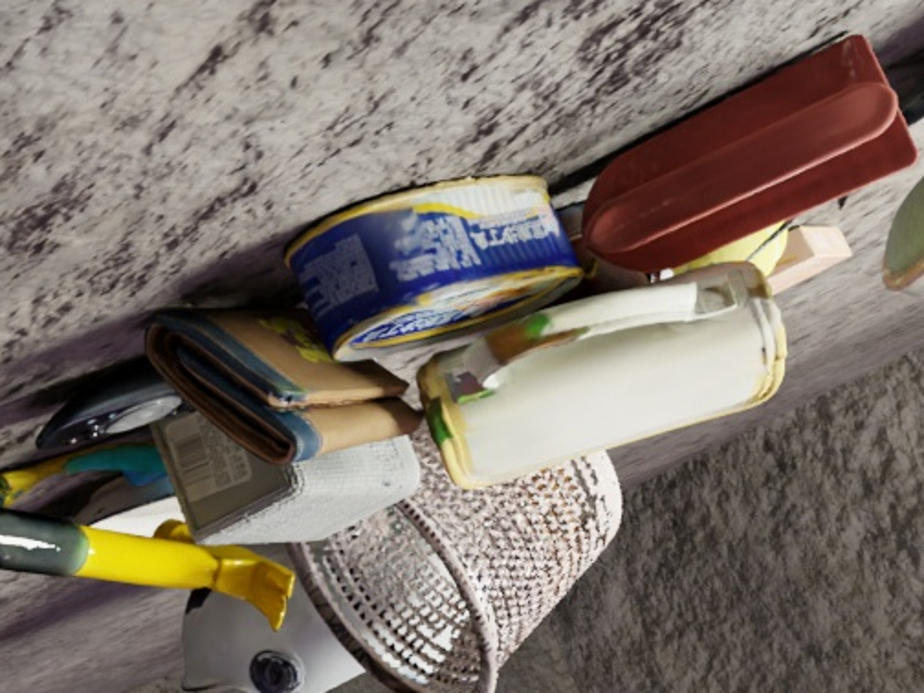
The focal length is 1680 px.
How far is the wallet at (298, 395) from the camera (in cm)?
73.9
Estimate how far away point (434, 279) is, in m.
0.702
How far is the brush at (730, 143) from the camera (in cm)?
74.8
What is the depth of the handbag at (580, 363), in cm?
76.0
